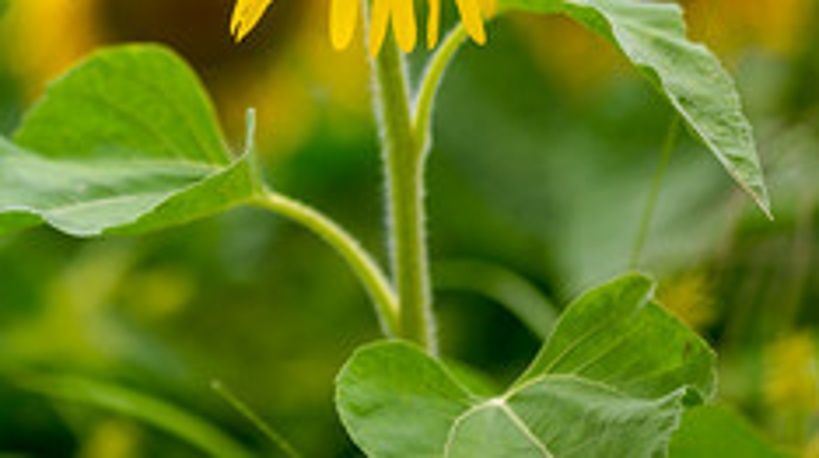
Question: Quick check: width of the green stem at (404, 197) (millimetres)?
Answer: 10 millimeters

